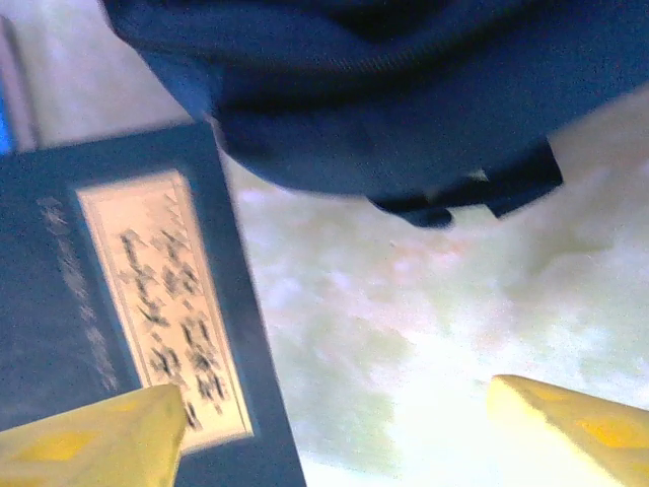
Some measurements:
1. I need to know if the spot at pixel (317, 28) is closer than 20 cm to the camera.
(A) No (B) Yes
B
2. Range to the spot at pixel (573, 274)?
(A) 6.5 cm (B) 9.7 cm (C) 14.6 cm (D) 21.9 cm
C
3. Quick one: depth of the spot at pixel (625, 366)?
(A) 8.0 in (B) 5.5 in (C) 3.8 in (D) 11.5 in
B
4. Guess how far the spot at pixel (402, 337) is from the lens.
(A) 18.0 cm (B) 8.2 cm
A
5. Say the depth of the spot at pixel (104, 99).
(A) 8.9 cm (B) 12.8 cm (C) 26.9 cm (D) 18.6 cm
C
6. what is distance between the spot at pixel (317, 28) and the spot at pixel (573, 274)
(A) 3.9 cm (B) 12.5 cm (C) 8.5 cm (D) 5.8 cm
B
